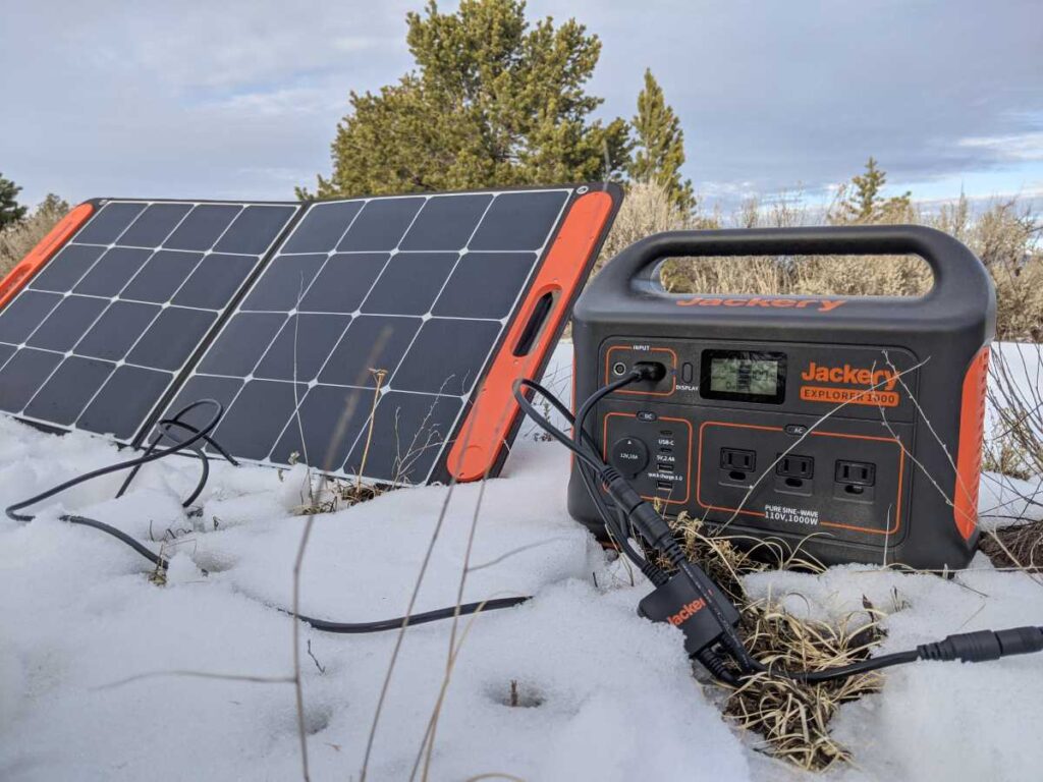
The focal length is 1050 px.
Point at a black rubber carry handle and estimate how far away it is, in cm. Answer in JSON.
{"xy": [815, 241], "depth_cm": 83.2}
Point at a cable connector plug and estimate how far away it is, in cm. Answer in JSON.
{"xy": [691, 608], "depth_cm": 73.1}
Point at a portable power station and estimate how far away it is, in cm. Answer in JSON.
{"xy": [797, 395], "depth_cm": 80.1}
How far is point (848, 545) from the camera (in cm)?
79.9
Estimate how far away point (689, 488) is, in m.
0.85
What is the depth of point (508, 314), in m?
1.10
